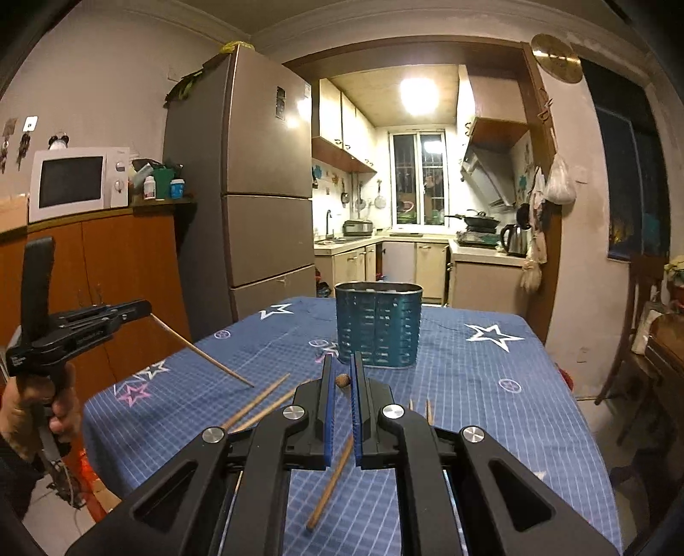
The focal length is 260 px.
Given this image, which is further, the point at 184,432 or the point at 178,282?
the point at 178,282

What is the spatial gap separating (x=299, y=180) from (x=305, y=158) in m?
0.139

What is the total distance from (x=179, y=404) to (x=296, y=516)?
0.265 m

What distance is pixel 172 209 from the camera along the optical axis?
85.6 cm

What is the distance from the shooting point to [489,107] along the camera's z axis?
1131 millimetres

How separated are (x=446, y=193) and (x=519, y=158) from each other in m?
1.712

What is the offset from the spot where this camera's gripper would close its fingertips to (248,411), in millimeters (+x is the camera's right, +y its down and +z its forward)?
(-134, 136, 205)

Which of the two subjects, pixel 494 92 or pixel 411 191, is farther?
pixel 411 191

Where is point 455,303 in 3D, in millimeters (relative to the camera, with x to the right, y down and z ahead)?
(711, 78, 1535)

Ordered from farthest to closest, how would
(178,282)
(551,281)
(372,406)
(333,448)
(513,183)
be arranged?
(513,183)
(551,281)
(178,282)
(333,448)
(372,406)

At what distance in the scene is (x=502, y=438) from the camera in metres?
0.245

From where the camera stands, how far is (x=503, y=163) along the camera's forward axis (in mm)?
1669

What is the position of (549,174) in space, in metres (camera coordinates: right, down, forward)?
(1.058, -0.595, 0.924)

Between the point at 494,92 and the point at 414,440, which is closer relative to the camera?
the point at 414,440

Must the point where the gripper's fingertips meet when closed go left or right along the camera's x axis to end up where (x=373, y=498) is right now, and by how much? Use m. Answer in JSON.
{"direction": "right", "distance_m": 0.031}

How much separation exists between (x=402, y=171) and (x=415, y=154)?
0.314 m

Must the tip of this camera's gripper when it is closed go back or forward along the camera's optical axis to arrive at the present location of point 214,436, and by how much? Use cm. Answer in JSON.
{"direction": "back", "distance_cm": 6.8}

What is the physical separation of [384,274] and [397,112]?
2027mm

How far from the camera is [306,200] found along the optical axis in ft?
4.140

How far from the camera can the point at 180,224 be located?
1.018 metres

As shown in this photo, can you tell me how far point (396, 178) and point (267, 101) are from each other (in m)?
2.764

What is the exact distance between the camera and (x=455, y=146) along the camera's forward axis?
283.4 centimetres

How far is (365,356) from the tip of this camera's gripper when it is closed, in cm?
33.7

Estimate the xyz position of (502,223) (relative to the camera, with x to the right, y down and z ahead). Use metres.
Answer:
(1.471, -0.619, 2.025)

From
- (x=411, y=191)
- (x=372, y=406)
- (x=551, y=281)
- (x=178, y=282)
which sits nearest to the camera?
(x=372, y=406)

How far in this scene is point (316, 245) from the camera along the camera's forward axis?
78.48 inches

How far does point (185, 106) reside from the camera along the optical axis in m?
0.877
